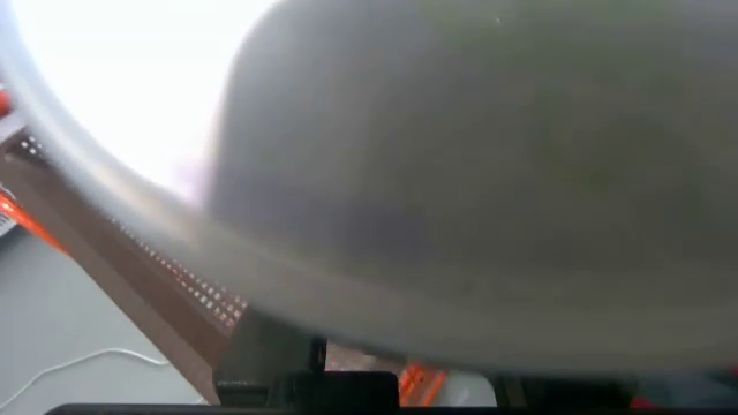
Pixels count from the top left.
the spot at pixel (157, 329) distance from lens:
31.9 centimetres
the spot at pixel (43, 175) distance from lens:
50.5 centimetres
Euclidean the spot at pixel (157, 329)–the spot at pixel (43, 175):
34.7 centimetres
